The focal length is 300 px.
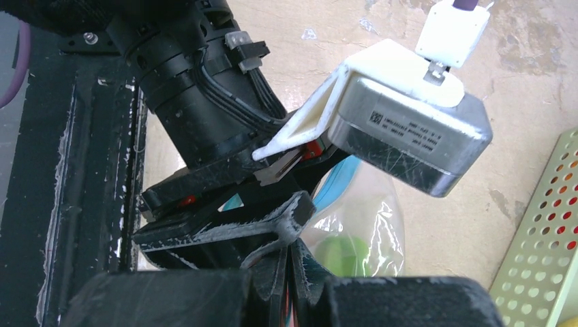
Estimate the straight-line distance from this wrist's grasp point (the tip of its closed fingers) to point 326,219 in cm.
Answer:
15.7

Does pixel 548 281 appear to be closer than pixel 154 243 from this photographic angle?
No

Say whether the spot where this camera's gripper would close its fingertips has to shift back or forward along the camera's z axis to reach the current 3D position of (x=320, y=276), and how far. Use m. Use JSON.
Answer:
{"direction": "back", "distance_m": 0.057}

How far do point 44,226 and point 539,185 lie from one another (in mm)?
500

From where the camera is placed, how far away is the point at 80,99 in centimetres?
31.0

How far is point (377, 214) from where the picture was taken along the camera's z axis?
30.2 cm

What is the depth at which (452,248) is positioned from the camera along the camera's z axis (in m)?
0.30

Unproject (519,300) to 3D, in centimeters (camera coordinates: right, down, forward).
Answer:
(19.4, 11.5, 25.3)

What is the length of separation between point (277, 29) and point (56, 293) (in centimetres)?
34.9

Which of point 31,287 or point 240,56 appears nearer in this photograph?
point 240,56

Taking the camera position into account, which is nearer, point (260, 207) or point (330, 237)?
point (260, 207)

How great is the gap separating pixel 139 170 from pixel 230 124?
216mm

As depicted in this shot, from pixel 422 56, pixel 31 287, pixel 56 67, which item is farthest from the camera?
pixel 56 67

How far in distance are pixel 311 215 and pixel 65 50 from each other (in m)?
0.36

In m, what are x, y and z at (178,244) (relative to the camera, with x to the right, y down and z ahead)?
(-0.052, 0.034, 0.131)

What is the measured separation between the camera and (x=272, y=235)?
108 mm

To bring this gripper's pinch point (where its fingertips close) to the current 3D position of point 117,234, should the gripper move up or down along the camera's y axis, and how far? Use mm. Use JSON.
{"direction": "down", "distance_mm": 30}

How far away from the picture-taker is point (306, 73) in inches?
13.10

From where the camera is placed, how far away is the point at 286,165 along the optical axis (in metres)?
0.12

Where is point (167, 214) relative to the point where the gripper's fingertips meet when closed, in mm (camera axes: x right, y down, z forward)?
(-63, -12, 5)

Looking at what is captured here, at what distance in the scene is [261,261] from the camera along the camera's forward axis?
0.10m

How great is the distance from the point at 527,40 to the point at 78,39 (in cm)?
51.9

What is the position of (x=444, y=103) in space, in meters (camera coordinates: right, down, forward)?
(0.045, -0.019, 0.087)

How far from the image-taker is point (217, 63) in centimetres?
12.8

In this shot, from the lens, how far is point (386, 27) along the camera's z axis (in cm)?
34.9

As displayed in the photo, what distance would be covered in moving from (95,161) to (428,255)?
350 millimetres

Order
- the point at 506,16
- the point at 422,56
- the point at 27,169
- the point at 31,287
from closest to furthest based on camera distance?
the point at 422,56 < the point at 31,287 < the point at 27,169 < the point at 506,16
